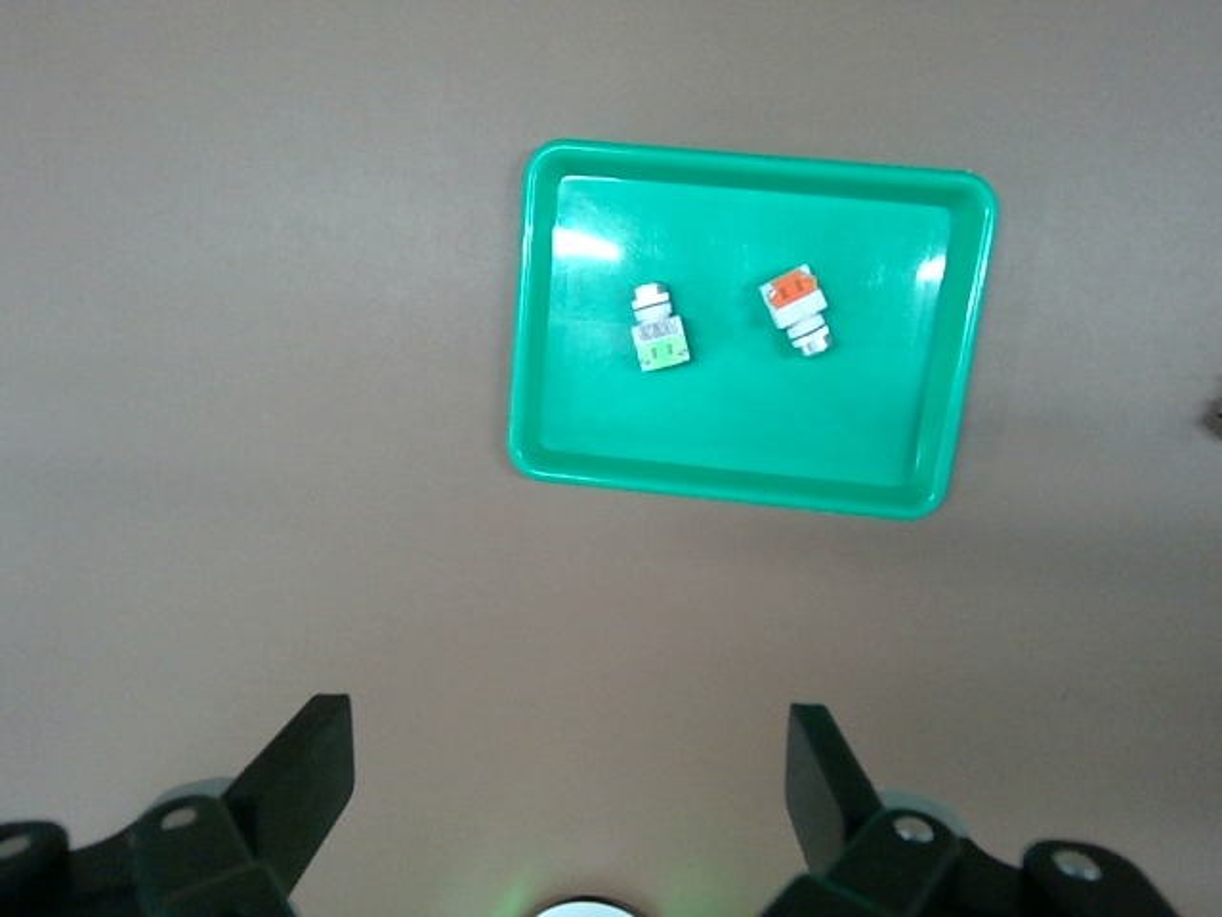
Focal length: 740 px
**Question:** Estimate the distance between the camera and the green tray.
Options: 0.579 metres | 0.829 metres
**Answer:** 0.579 metres

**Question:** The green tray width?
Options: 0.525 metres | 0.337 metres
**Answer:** 0.337 metres

